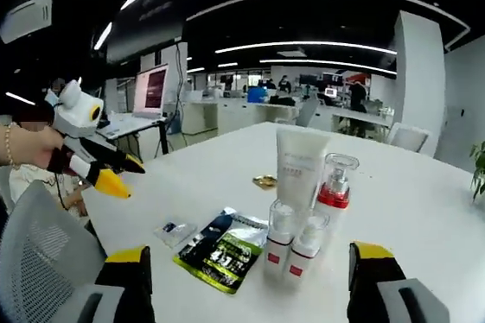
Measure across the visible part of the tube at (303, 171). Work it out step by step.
True span ≈ 5.1 cm
Endpoints: (277, 168), (320, 174)
Span in pixels = √((320 - 277)² + (174 - 168)²) = 43 px
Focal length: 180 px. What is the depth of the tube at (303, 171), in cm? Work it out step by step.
Depth = focal length · true span / span in pixels = 180 · 5.1 / 43 = 21.3 cm
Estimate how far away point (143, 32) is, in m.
0.52
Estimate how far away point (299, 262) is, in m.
0.17
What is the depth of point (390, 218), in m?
0.31
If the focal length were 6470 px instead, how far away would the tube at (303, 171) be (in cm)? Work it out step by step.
Depth = focal length · true span / span in pixels = 6470 · 5.1 / 43 = 767.4 cm
